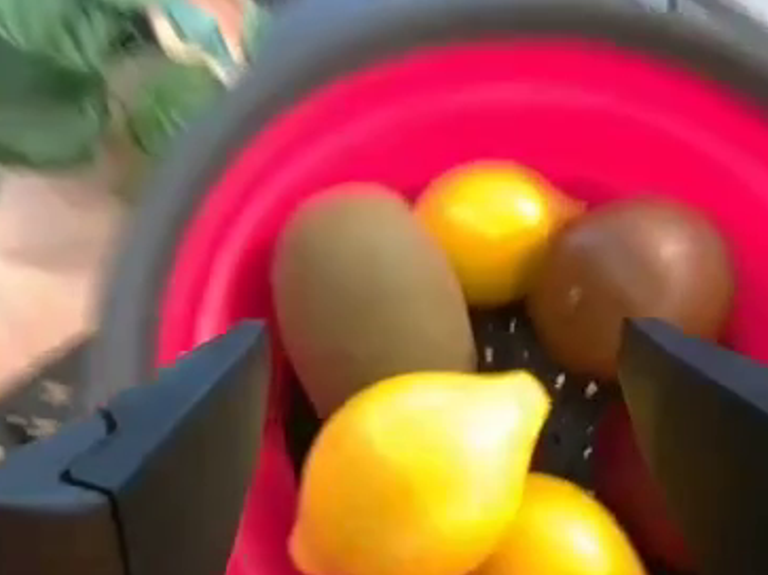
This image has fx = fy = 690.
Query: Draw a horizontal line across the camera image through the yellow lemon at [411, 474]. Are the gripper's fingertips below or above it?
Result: above
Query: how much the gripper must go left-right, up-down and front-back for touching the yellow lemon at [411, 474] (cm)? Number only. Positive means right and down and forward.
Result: (-0.7, 3.8, 1.4)
